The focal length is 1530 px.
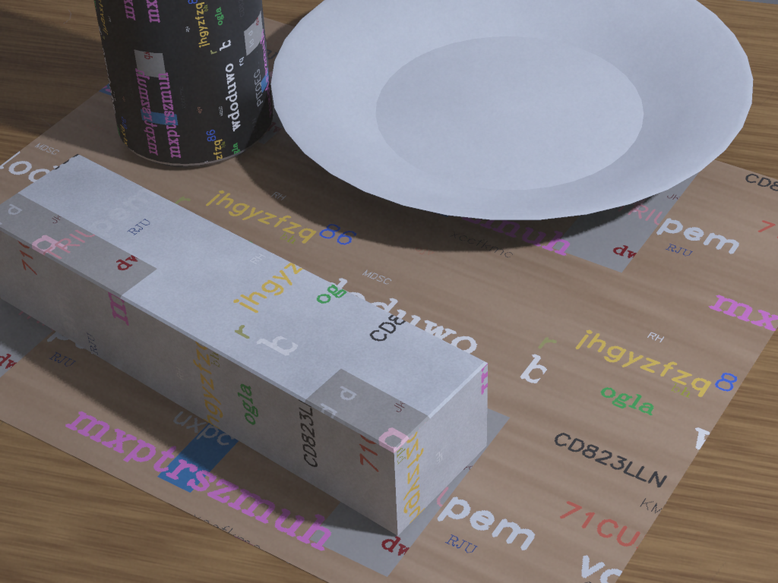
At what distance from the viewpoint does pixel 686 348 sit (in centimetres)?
54.0

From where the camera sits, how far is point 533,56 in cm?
67.6

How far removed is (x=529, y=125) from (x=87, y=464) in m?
0.241

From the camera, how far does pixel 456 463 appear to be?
49.4 centimetres

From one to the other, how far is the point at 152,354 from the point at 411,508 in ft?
0.349

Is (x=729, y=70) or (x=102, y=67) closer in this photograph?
(x=729, y=70)

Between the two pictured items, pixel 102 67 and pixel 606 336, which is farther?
pixel 102 67

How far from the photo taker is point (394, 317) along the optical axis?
49.8 centimetres

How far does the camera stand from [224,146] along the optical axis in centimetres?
62.2

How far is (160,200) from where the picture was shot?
54.9 centimetres

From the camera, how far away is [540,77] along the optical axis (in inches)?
26.12

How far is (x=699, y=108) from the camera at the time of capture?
0.625 metres

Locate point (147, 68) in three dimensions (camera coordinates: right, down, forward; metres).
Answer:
(-0.094, -0.087, 0.595)

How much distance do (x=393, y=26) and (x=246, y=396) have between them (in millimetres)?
250

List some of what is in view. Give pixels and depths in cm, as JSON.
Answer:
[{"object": "box", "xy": [246, 340], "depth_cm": 49.2}]

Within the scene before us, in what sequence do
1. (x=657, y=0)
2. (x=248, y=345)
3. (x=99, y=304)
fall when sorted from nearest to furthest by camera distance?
1. (x=248, y=345)
2. (x=99, y=304)
3. (x=657, y=0)

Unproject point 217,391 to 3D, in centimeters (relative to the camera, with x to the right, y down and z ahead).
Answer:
(-5.7, 3.3, 50.3)

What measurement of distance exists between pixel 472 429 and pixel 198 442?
0.094 metres
